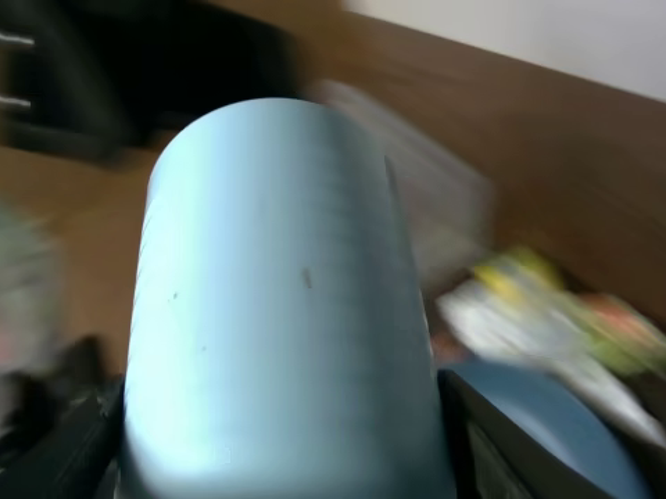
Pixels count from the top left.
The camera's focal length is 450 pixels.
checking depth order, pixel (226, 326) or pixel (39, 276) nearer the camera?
Pixel (226, 326).
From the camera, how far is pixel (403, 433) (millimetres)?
About 73 mm.
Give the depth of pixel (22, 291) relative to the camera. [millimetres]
About 878 mm.
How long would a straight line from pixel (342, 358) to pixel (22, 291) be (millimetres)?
About 1035 mm.
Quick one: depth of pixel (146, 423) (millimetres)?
About 71 mm.
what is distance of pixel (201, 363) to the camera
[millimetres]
About 71 mm.
